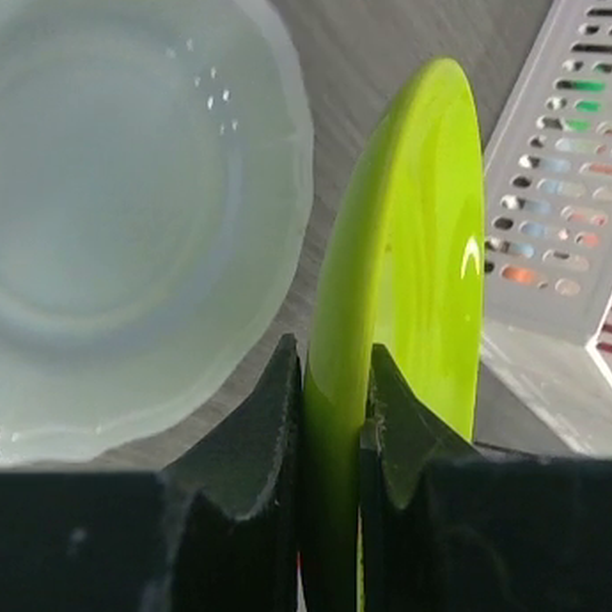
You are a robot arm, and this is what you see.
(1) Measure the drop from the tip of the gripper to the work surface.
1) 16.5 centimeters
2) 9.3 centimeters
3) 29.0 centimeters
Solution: 2
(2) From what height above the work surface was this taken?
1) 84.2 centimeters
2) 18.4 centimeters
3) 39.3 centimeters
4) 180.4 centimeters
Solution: 2
